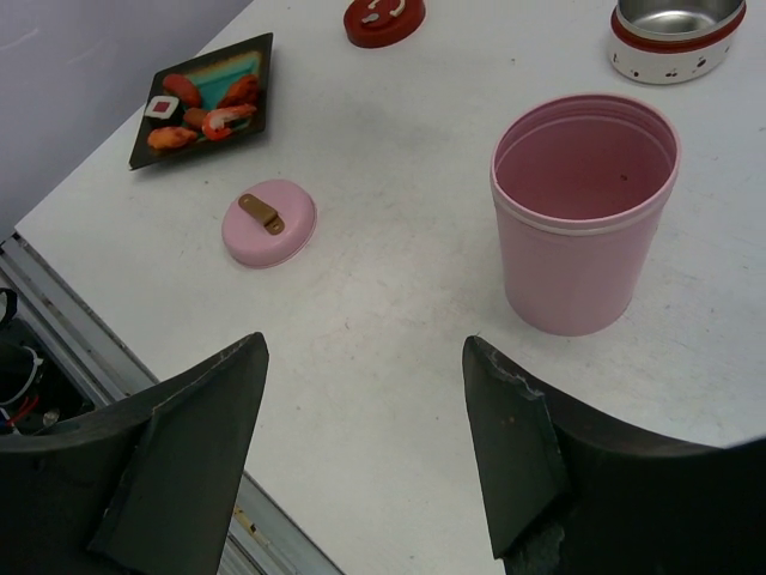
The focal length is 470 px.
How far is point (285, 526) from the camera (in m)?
0.382
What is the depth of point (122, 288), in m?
0.559
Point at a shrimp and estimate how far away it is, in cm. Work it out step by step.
Location: (213, 126)
Edges: (206, 135), (239, 106)
Apparent span = √((239 - 206)² + (135 - 106)²) = 44 px
Real span ≈ 5.8 cm
Distance from the camera = focal length × real span / apparent span = 470 × 5.8 / 44 = 62.0 cm
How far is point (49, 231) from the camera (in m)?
0.655
